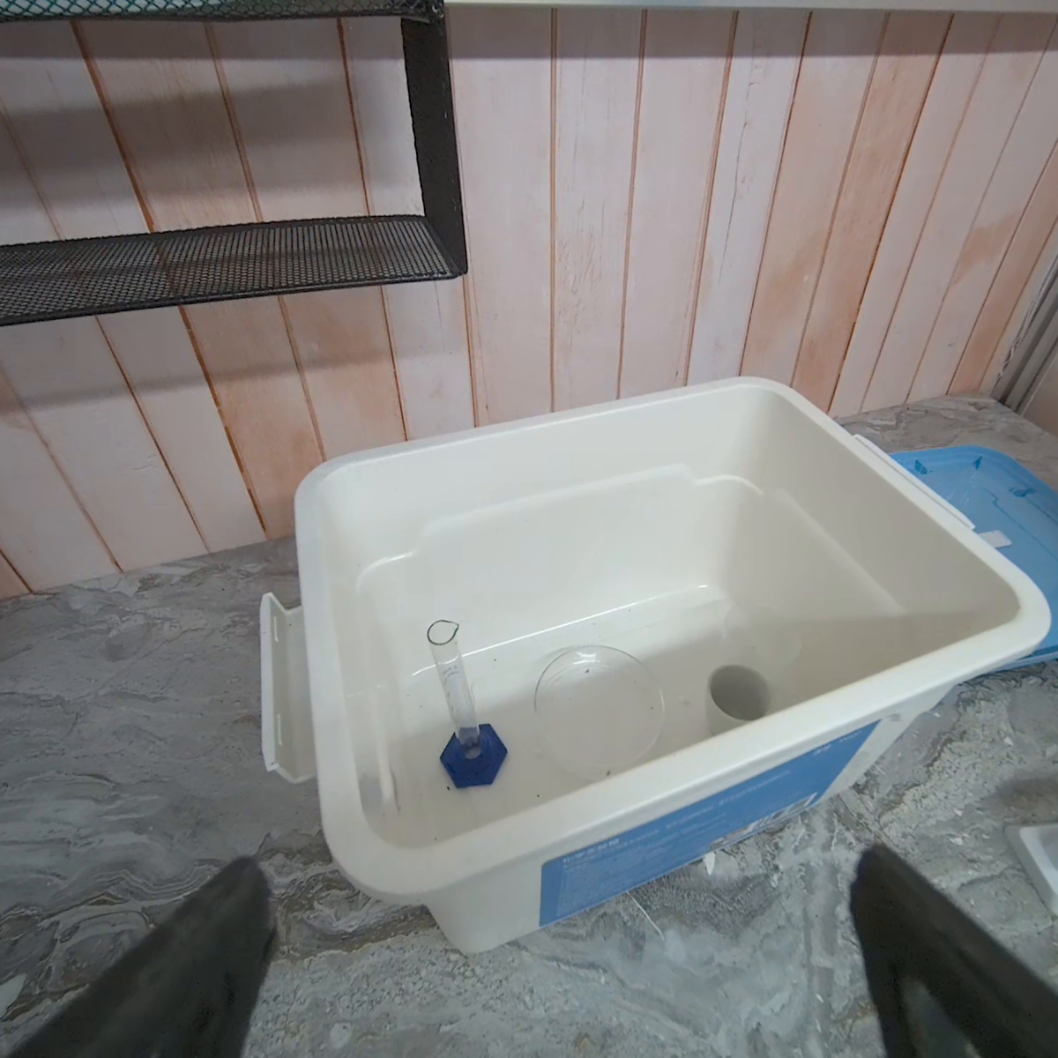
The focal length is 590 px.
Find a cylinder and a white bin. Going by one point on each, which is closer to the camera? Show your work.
Cylinder: pixel (443, 651), depth ~ 30.9 cm
White bin: pixel (619, 523), depth ~ 44.5 cm
Depths: 30.9 < 44.5
Answer: cylinder
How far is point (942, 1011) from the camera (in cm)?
7.2
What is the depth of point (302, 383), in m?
0.482
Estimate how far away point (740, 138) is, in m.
0.490
